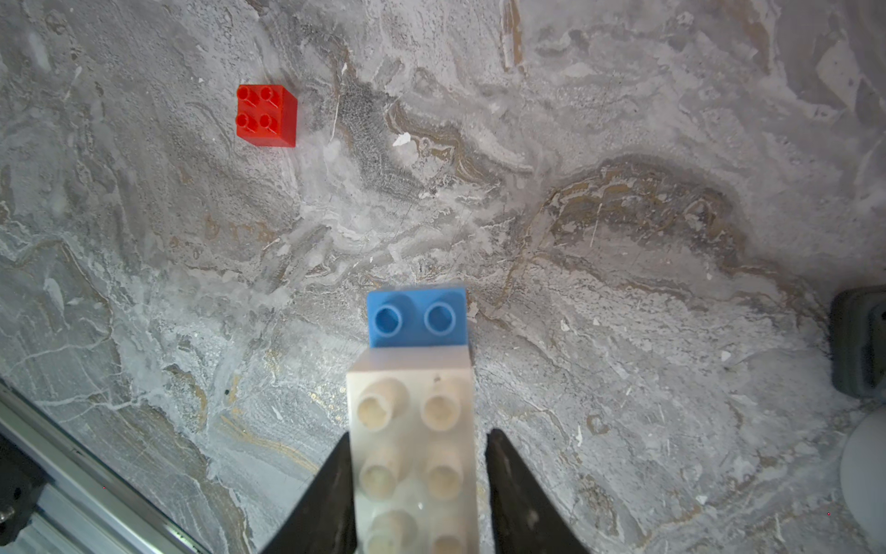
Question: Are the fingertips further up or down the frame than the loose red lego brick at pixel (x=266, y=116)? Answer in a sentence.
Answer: The fingertips are further down in the frame.

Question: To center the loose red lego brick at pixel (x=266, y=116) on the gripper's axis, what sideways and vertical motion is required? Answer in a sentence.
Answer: The alignment correction needed for the loose red lego brick at pixel (x=266, y=116) in the tool frame is 10.5 cm to the left and 8.3 cm up.

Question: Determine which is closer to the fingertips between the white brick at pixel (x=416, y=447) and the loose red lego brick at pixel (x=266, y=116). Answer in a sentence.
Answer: Considering the white brick at pixel (x=416, y=447) and the loose red lego brick at pixel (x=266, y=116), the one nearest the gripper tips turns out to be the white brick.

